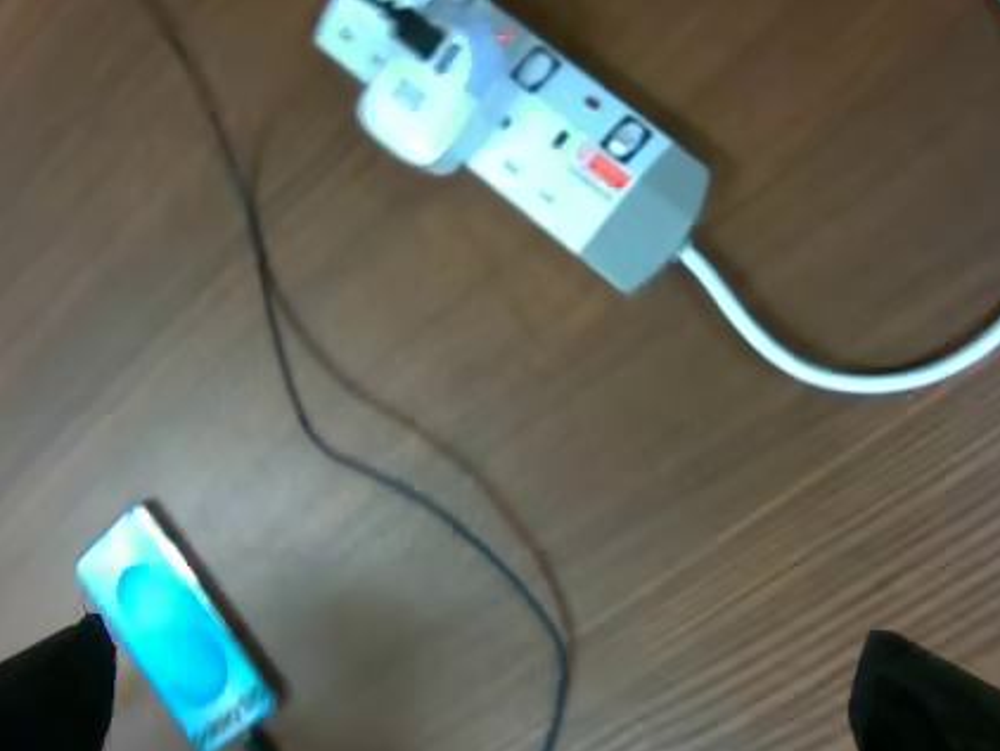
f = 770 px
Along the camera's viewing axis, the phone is 453 mm out.
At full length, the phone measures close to 146 mm.
